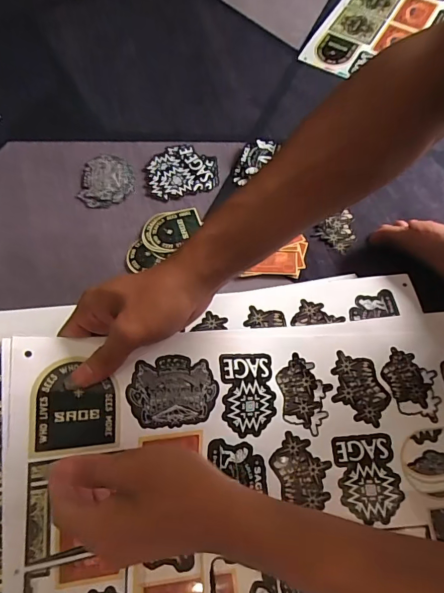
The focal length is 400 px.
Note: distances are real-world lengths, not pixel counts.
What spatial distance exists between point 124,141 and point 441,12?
1.864 ft

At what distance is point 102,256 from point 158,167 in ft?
0.485

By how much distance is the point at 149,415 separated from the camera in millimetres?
320

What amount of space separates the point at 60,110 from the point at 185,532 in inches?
23.17

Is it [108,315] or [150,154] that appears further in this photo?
[150,154]

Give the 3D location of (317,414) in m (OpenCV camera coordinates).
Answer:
(0.094, 0.117, 0.380)

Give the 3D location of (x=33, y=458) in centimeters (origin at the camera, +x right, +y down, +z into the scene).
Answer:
(-13.2, 11.5, 27.7)

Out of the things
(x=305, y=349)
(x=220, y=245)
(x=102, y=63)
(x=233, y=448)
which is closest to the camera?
(x=220, y=245)

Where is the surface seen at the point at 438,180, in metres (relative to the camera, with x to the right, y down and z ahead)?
(0.291, -0.153, 0.531)

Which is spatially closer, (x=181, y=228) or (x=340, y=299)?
(x=340, y=299)

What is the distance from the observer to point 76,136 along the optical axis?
583 millimetres

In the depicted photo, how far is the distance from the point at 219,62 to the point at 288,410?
542 mm

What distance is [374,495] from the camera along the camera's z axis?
349 mm

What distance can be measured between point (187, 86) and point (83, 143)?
6.95 inches

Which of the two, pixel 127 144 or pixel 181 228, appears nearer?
pixel 181 228

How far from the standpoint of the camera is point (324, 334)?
408 millimetres

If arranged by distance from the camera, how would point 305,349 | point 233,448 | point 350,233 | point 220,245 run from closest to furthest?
point 220,245
point 233,448
point 305,349
point 350,233

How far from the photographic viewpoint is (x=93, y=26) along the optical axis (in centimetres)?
64.3

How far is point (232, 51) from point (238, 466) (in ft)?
2.006

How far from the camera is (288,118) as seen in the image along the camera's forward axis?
1.949ft

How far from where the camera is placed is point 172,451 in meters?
0.246

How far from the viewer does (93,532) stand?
0.223m

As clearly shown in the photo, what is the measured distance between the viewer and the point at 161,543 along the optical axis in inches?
8.93
